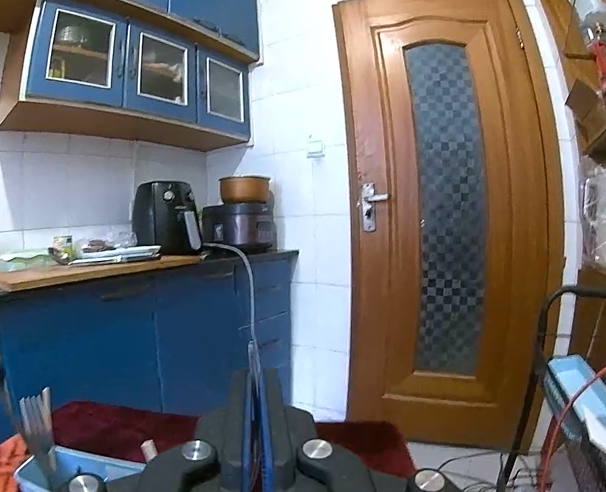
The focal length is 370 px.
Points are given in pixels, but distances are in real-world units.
- I want to know how far the spot at pixel (171, 310) is from the spot at pixel (19, 42).
- 1.07 m
- Range to the spot at pixel (355, 242)?
- 1.42 m
- camera to the spot at pixel (333, 296) distance pls
- 1.56 m
